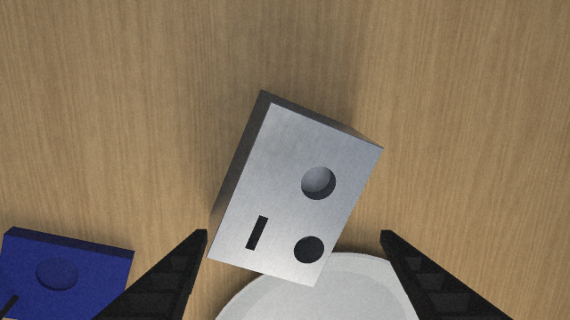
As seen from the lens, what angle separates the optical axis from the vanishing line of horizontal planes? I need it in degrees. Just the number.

70

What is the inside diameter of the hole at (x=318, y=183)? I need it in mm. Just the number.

22

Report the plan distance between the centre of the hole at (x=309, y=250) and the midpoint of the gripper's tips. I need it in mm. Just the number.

55

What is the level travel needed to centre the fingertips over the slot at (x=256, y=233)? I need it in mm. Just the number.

37

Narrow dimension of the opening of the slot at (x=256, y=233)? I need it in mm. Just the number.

6

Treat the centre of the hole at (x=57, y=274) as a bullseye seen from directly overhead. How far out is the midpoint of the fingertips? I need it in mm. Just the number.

173

